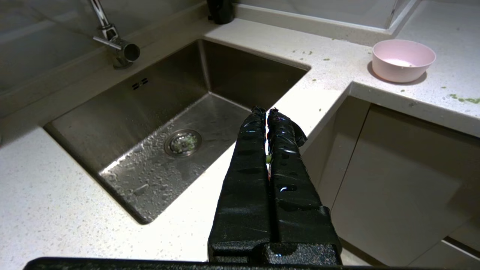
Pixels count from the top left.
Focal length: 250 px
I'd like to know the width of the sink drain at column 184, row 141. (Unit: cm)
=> around 11.3 cm
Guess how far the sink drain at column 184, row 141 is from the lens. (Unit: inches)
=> around 29.8 in
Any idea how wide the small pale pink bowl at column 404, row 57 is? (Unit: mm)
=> around 117 mm
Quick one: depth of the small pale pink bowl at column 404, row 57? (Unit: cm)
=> around 57.2 cm
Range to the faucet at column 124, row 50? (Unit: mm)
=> around 589 mm
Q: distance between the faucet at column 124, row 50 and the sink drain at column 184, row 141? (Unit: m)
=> around 0.298 m
